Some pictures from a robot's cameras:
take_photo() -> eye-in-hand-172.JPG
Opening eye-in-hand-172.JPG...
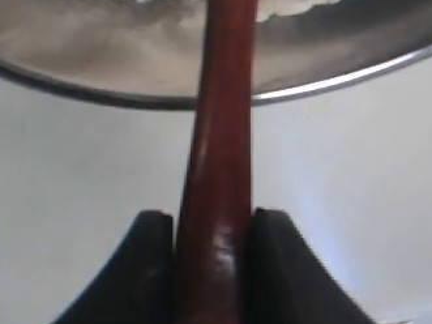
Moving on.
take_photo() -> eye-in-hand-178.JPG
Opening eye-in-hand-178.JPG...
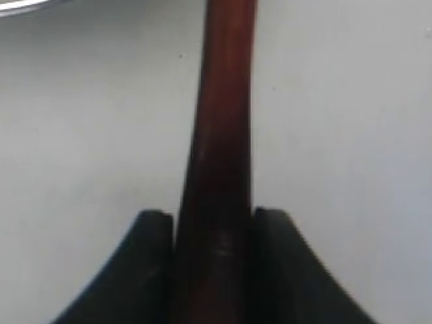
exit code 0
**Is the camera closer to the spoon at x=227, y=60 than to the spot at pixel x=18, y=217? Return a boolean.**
true

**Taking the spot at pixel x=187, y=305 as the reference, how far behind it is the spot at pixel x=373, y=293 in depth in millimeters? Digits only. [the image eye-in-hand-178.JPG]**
322

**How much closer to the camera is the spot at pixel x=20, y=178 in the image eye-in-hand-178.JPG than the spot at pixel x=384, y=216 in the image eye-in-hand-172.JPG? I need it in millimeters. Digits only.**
120

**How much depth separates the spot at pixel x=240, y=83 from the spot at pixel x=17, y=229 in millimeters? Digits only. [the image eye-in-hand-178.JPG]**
203

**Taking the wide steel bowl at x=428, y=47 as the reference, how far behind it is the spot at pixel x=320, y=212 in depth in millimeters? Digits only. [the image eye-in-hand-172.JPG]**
245

